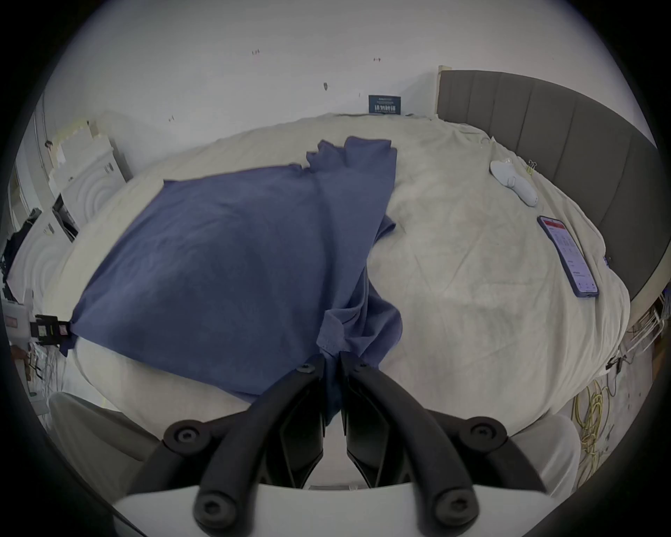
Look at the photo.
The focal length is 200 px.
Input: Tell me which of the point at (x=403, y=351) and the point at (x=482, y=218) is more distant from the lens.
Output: The point at (x=482, y=218).
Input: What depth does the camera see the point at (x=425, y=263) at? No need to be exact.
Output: Around 19 cm.
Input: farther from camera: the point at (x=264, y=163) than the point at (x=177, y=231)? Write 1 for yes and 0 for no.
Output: 1
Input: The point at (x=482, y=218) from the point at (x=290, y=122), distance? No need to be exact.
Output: Around 106 cm.
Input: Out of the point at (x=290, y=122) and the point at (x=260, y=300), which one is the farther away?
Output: The point at (x=290, y=122).
